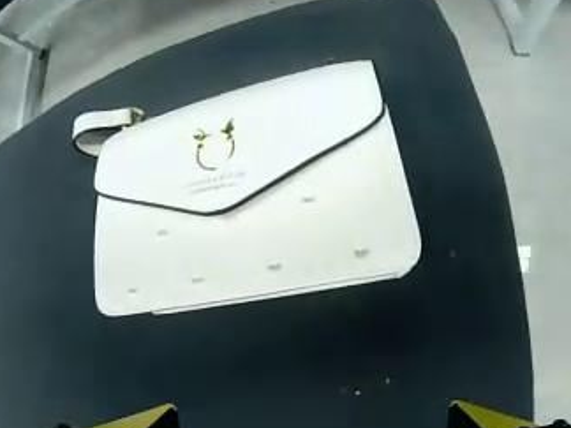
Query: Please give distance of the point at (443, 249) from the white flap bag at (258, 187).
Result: Just about 12.6 cm.
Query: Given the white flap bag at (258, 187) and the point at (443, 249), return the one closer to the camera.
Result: Looks like the white flap bag at (258, 187).
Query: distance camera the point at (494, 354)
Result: It's roughly 20.4 cm from the lens.
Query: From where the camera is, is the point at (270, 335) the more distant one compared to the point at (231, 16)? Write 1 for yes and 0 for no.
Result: 0
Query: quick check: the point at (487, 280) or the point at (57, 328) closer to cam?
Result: It looks like the point at (487, 280) is nearer.
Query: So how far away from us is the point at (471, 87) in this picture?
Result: I'd say 23.9 cm.
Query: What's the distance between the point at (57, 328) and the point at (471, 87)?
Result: Best guess: 41.3 cm.
